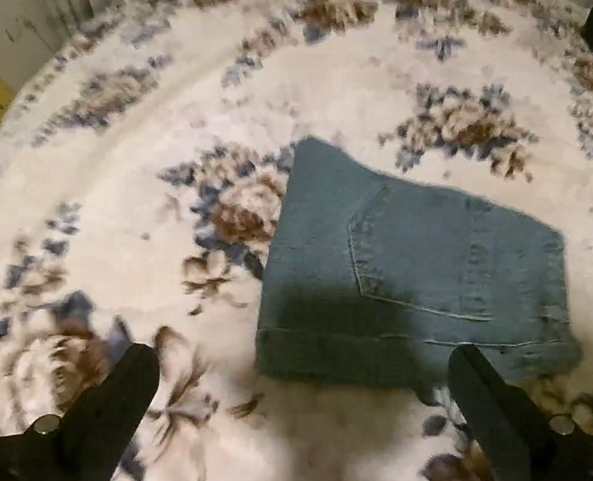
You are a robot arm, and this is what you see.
Input: Estimate the camera's range to point <535, 229>.
Output: 34.4cm
Input: Is it point <397, 373> or point <265, 111> that's closer to the camera?
Output: point <397, 373>
Input: In the actual world, point <406, 238> is how far from point <397, 373>?
Output: 12.6cm
Input: Checking: how far is point <406, 238> from my camera right now?
Output: 33.4cm
Input: Guess how far point <0, 397> is from the lens.
Output: 27.0cm
